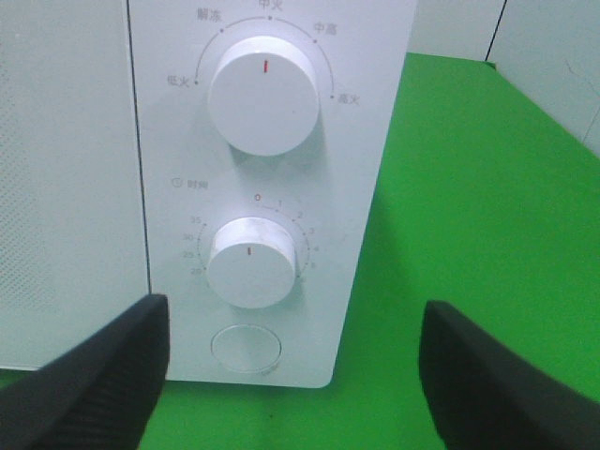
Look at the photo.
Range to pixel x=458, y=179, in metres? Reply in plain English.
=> Relative to the camera, pixel x=458, y=179 sits at a depth of 0.512 m.
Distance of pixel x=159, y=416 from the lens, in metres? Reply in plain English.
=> The z-distance from the camera to pixel x=159, y=416 is 0.247 m.
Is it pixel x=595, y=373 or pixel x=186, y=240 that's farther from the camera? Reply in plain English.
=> Of pixel x=595, y=373 and pixel x=186, y=240, the one farther from the camera is pixel x=595, y=373.
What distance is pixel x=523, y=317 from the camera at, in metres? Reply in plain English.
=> Pixel x=523, y=317 sits 0.345 m from the camera.
